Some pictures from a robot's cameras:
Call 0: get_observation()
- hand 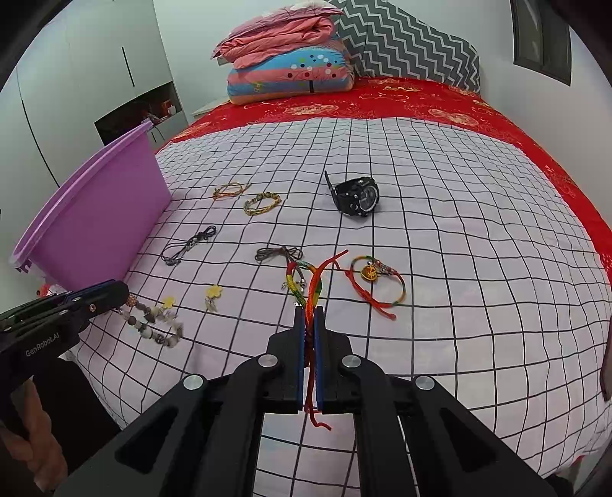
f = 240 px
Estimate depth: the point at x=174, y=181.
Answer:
approx. 508 mm
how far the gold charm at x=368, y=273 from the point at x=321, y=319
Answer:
approx. 164 mm
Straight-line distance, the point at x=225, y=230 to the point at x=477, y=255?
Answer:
approx. 376 mm
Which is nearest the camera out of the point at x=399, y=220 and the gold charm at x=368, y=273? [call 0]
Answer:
the gold charm at x=368, y=273
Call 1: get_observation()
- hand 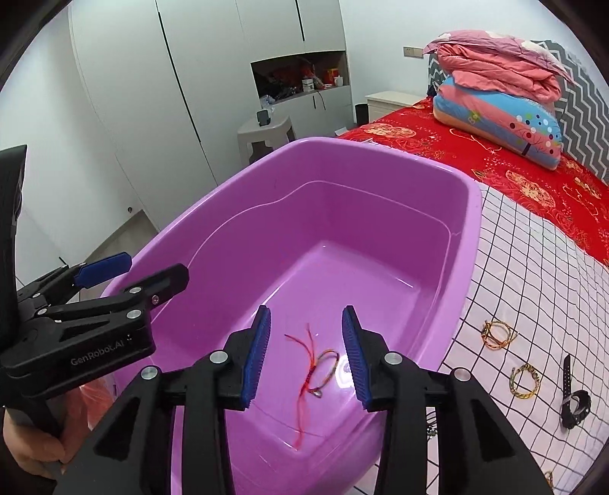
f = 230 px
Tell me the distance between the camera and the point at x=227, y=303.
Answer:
approx. 304 mm
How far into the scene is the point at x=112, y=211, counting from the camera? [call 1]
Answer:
approx. 1440 mm
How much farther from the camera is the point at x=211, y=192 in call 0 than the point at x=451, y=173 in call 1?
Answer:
235 mm
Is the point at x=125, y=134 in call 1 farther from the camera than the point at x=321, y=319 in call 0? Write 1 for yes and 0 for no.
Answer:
1
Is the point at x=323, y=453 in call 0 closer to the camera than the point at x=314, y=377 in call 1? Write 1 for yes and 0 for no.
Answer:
1
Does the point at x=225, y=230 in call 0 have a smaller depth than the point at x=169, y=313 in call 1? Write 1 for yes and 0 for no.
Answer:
0
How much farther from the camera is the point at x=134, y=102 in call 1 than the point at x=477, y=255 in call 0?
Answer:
543 mm
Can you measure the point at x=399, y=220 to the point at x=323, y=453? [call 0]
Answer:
approx. 303 mm
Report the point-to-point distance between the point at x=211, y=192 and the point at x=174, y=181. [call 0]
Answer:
approx. 173 mm
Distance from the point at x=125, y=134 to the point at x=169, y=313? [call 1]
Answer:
approx. 1315 mm
